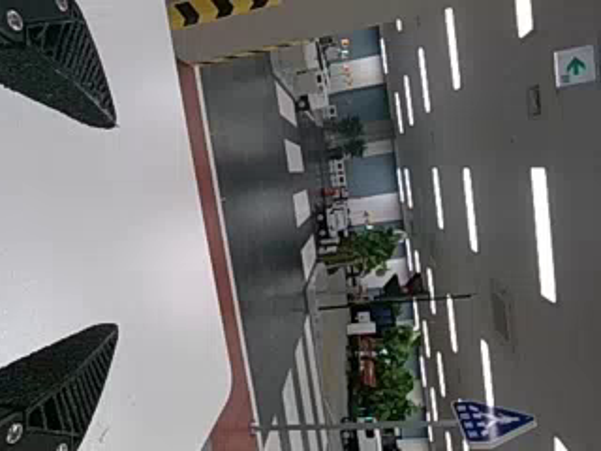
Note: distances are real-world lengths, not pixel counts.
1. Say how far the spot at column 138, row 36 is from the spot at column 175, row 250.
Straight line: 283 millimetres.
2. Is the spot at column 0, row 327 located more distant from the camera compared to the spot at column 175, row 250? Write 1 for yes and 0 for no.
0
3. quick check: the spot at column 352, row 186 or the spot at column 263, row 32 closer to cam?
The spot at column 263, row 32 sits closer.
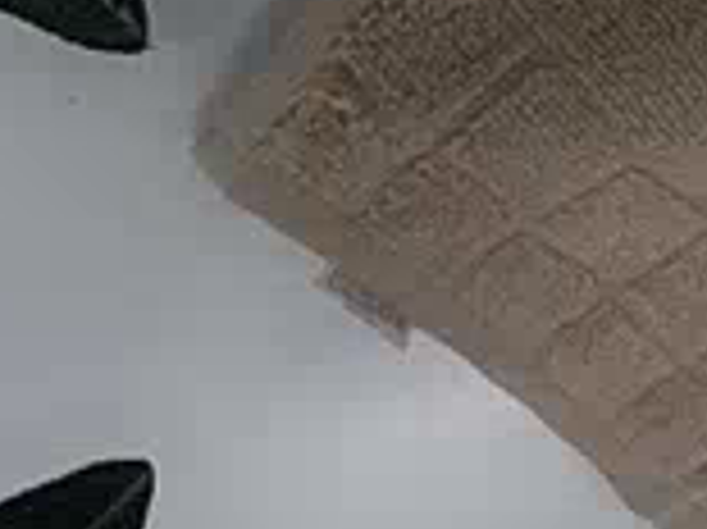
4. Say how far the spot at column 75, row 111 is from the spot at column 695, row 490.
Straight line: 195 millimetres.
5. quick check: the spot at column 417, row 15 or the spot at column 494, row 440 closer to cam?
The spot at column 417, row 15 sits closer.
